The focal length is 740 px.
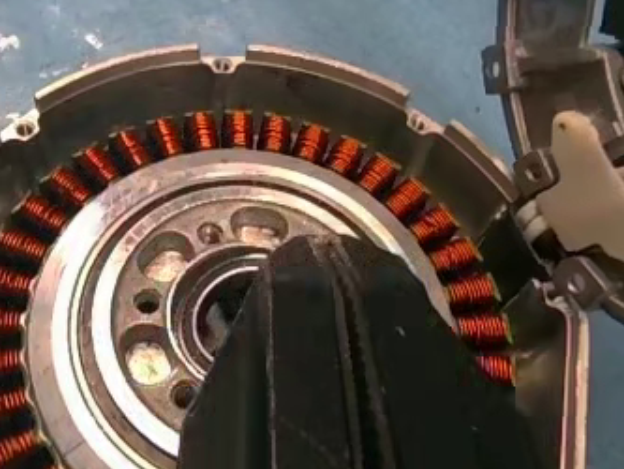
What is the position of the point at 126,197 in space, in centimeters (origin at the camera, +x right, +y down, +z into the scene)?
(-3.0, -0.6, 11.8)

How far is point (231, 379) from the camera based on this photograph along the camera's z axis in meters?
0.073

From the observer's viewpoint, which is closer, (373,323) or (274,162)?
(373,323)

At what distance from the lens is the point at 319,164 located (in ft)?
0.417

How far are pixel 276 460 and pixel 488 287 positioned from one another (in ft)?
0.195

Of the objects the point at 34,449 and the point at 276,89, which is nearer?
the point at 34,449

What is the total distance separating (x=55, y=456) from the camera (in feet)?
0.333

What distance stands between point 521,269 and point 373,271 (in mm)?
38

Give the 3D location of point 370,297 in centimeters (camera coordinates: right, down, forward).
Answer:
(0.6, 0.7, 8.2)

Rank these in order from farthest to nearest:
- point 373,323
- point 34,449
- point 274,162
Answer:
1. point 274,162
2. point 34,449
3. point 373,323

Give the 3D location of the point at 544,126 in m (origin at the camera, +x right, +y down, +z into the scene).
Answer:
(0.035, -0.017, 0.116)

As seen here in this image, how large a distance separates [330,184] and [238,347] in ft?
0.170

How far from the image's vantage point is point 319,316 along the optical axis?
7.8 cm

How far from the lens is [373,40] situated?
7.07 inches

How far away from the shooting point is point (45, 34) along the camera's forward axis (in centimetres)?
16.4

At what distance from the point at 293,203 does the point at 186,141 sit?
22mm

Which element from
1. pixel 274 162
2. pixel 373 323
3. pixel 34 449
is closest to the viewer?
pixel 373 323

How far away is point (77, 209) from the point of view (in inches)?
4.62

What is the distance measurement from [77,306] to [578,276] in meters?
0.074

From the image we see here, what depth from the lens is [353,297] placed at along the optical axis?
0.269ft

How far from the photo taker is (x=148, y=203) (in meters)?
0.118

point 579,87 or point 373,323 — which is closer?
point 373,323
